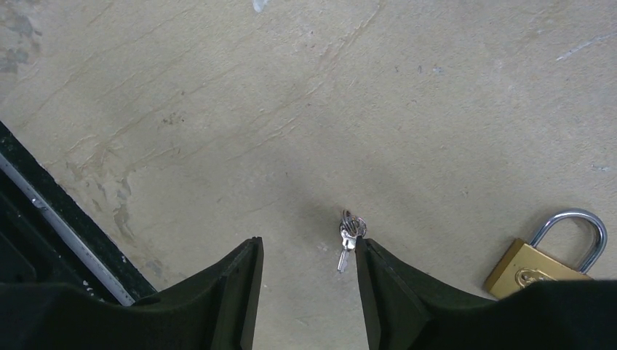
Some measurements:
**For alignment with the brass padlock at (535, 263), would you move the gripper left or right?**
right

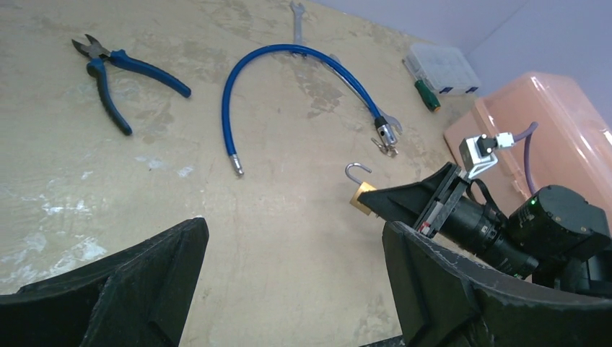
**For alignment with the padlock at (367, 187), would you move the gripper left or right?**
right

